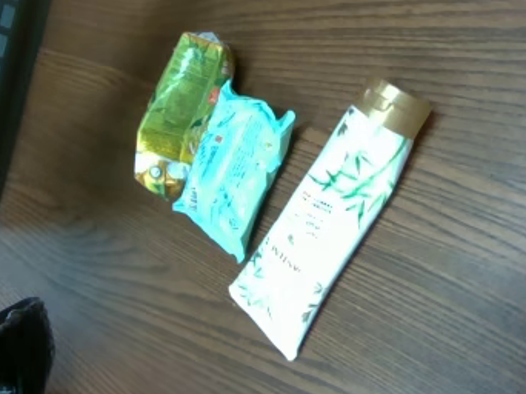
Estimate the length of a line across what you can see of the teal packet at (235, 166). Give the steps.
Actual size ≈ 12.2 cm
Opposite edges: (208, 234), (262, 100)
Size in pixels = √((262 − 208)² + (234 − 100)²) = 144 px
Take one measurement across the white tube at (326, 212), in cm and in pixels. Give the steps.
Actual size ≈ 5.6 cm
Opposite edges: (294, 194), (363, 234)
Size in pixels = √((363 − 294)² + (234 − 194)²) = 80 px
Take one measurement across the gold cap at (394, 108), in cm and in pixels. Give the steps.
Actual size ≈ 4.4 cm
Opposite edges: (362, 92), (421, 122)
Size in pixels = √((421 − 362)² + (122 − 92)²) = 66 px
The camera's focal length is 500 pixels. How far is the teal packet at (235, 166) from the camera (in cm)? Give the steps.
Depth = focal length × actual size ÷ size in pixels = 500 × 12.2 ÷ 144 = 42.4 cm
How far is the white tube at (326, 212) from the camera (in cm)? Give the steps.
Depth = focal length × actual size ÷ size in pixels = 500 × 5.6 ÷ 80 = 35.0 cm
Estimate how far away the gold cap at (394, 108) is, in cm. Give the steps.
Depth = focal length × actual size ÷ size in pixels = 500 × 4.4 ÷ 66 = 33.3 cm
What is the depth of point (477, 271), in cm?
32.0
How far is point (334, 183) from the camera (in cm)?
34.3
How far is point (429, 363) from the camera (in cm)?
32.5
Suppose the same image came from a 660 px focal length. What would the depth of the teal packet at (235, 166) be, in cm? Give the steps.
Depth = focal length × actual size ÷ size in pixels = 660 × 12.2 ÷ 144 = 55.9 cm
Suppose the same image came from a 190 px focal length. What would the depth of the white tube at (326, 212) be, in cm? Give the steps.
Depth = focal length × actual size ÷ size in pixels = 190 × 5.6 ÷ 80 = 13.3 cm
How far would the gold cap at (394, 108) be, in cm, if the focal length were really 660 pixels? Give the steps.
Depth = focal length × actual size ÷ size in pixels = 660 × 4.4 ÷ 66 = 44.0 cm
